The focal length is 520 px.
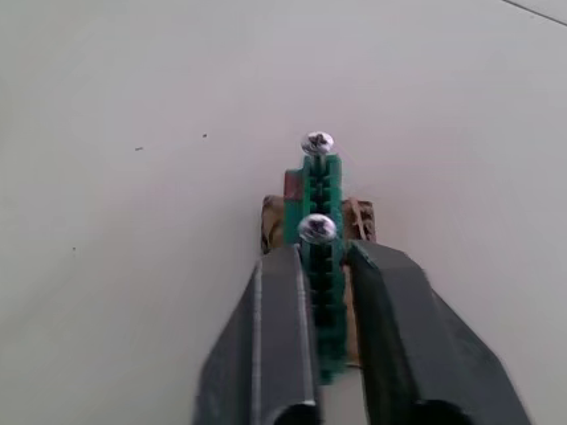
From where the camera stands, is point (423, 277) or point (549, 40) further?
point (549, 40)

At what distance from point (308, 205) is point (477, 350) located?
0.166 ft

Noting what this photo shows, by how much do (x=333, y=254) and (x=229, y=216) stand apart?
0.042 m

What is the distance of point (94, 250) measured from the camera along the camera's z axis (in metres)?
0.130

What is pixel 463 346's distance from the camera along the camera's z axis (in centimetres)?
6.7

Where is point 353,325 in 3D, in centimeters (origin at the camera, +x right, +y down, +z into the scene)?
(1.4, 2.3, 10.4)

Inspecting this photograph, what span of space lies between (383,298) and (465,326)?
0.012 meters

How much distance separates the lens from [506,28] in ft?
0.561

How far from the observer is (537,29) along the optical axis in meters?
0.170

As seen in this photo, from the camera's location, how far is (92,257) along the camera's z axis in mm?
129

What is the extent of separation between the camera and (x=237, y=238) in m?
0.128

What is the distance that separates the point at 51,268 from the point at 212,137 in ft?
0.181

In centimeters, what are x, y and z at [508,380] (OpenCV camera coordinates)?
(2.9, 2.1, 6.5)

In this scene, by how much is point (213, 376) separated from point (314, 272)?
1.37 inches

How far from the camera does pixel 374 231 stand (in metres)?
0.120

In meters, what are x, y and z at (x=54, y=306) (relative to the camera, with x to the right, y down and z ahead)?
(-0.055, 0.023, 0.123)

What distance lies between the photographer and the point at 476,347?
2.68 inches

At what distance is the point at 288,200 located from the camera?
0.115m
